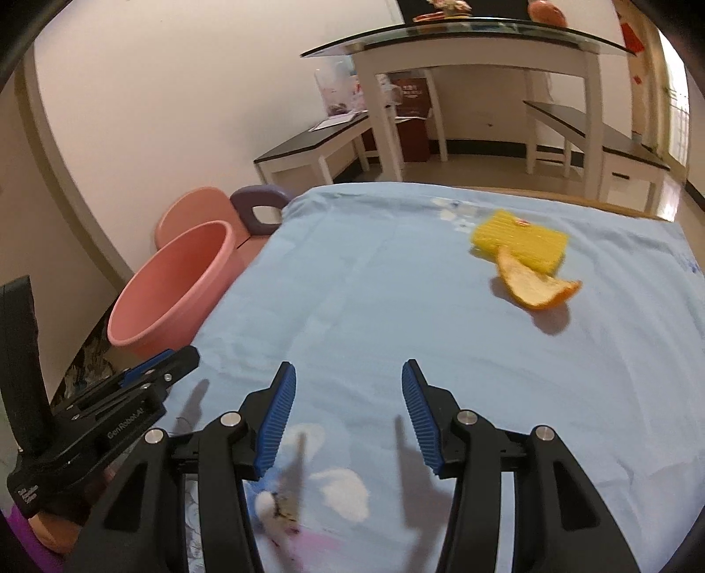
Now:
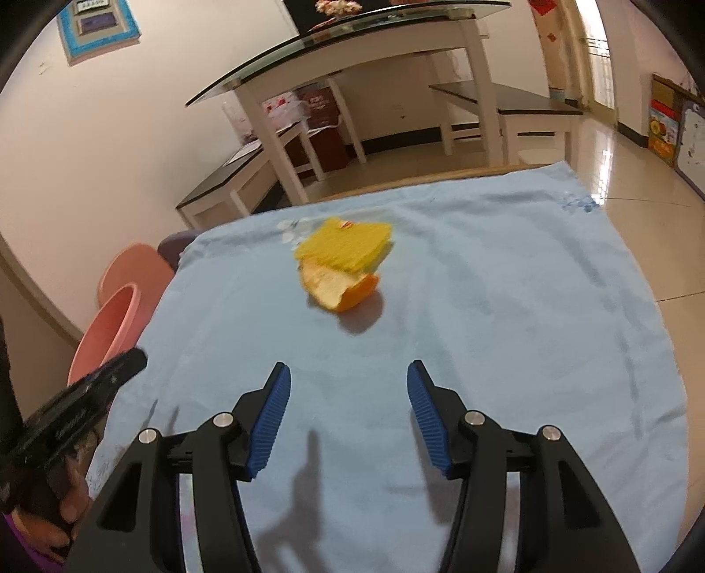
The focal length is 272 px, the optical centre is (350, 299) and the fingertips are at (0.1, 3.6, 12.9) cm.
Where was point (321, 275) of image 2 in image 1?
[511, 266]
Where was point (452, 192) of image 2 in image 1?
[602, 221]
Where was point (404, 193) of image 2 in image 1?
[561, 208]
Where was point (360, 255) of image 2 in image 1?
[551, 258]
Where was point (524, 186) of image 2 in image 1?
[652, 235]
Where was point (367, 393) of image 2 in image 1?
[570, 396]
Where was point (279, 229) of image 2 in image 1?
[436, 205]
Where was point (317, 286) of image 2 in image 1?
[509, 277]
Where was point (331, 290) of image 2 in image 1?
[522, 284]
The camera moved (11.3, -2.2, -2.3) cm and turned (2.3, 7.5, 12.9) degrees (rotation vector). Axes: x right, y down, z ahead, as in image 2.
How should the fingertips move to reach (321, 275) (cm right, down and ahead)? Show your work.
Match in image 1: (511, 266)
Lens distortion: too large to triangulate
Estimated depth: about 21.4 cm
Right of the camera = (x - centre x) * depth / focal length = (321 - 350) * 21.4 / 272 = -2.3 cm
Down from the camera = (y - centre y) * depth / focal length = (275 - 299) * 21.4 / 272 = -1.9 cm
From the fingertips = (right, down, depth) - fingertips = (-2.3, -1.9, 21.4) - (0.1, 3.6, 12.9) = (-2.4, -5.5, 8.5) cm
If I closed now, would that point be between the fingertips? no
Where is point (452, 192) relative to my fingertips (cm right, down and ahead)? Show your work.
Match in image 1: (602, 221)
Lens distortion: too large to triangulate
Estimated depth: about 23.9 cm
Right of the camera: about 10.0 cm
Down from the camera: about -10.6 cm
From the fingertips = (right, down, depth) - fingertips = (10.0, -10.6, 23.9) - (0.1, 3.6, 12.9) = (9.9, -14.2, 11.0) cm
If I closed now, would that point be between the fingertips? no
